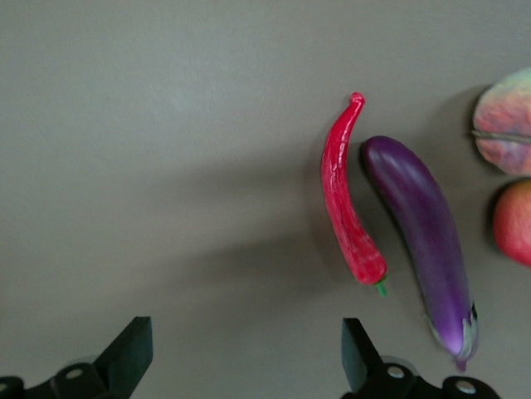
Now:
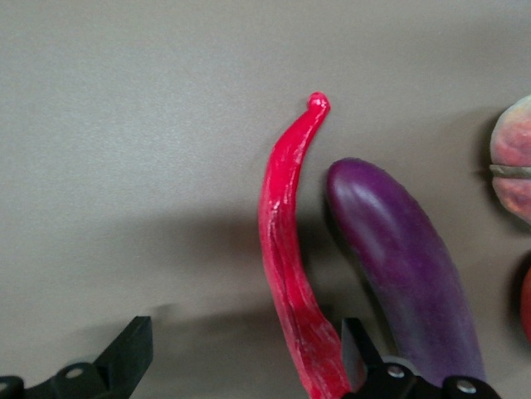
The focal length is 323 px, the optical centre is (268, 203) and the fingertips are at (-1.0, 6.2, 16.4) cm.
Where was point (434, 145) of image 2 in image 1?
[435, 118]
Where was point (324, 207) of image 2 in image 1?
[362, 166]
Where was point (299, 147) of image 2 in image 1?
[346, 131]
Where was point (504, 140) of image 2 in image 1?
[481, 116]
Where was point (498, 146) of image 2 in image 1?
[477, 119]
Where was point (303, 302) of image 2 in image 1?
[352, 224]
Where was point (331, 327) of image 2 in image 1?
[369, 238]
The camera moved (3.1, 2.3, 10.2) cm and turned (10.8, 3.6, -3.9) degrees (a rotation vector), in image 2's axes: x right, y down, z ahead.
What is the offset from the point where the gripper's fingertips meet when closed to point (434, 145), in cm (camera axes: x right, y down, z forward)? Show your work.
Match in image 1: (435, 118)
Lens distortion: small
With the camera's turn undone = (435, 118) rotated by (-10.8, -3.6, 3.9) degrees = (409, 192)
Parallax in y = 192 - 145 = 47 px
Pixels from centre = 192 - 203 = -11 px
Depth = (focal length * move down - pixels from centre * move ahead) / parallax = (323 * 2.3 - (-11) * 10.2) / 47 = (742.9 - (-112.2)) / 47 = 855.1 / 47 = 18.2 cm
Right of the camera = (x - centre x) * depth / focal length = (434 - 268) * 18.2 / 323 = 9.4 cm
Down from the camera = (y - centre y) * depth / focal length = (145 - 203) * 18.2 / 323 = -3.3 cm
From the fingertips = (right, down, depth) - fingertips = (9.4, -3.3, 18.2) - (-1.0, 6.2, 16.4) = (10.4, -9.5, 1.8) cm
Between the fingers? no
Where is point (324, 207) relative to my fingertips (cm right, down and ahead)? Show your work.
Match in image 1: (362, 166)
Lens distortion: small
With the camera's turn undone = (362, 166) rotated by (-10.8, -3.6, 3.9) degrees = (340, 233)
Parallax in y = 233 - 207 = 26 px
Pixels from centre = 233 - 203 = 30 px
Depth = (focal length * move down - pixels from centre * move ahead) / parallax = (323 * 2.3 - 30 * 10.2) / 26 = (742.9 - 306) / 26 = 436.9 / 26 = 16.8 cm
Right of the camera = (x - centre x) * depth / focal length = (324 - 268) * 16.8 / 323 = 2.9 cm
Down from the camera = (y - centre y) * depth / focal length = (207 - 203) * 16.8 / 323 = 0.2 cm
From the fingertips = (right, down, depth) - fingertips = (2.9, 0.2, 16.8) - (-1.0, 6.2, 16.4) = (3.9, -6.0, 0.4) cm
Between the fingers? no
